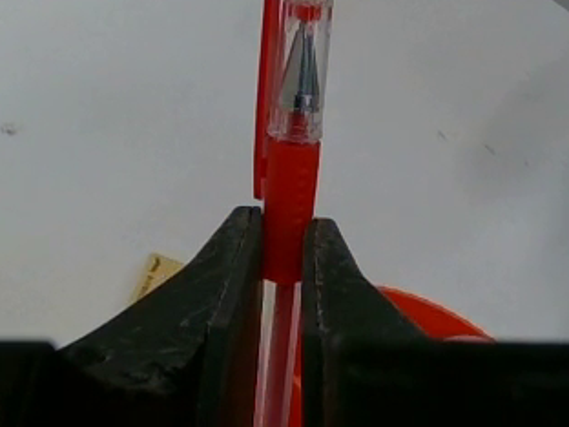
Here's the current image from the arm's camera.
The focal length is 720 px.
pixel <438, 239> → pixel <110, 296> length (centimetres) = 19.6
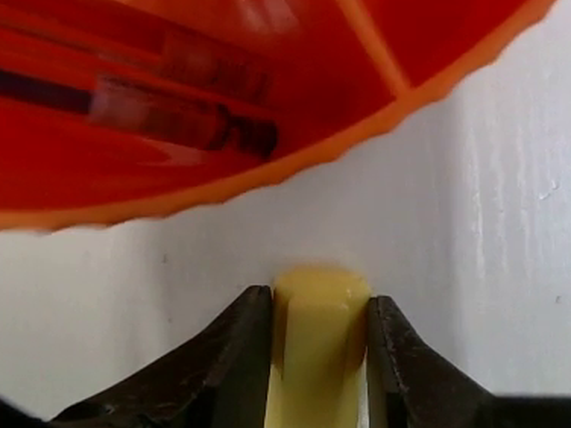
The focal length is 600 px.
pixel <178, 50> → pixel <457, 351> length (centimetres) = 10.5
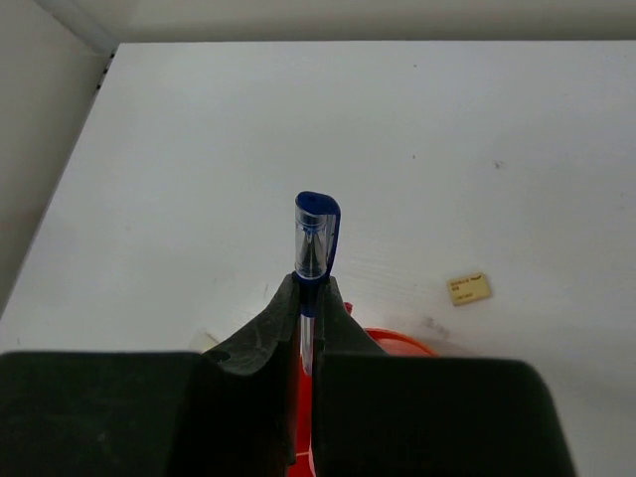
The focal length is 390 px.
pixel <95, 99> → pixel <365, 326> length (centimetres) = 53.6
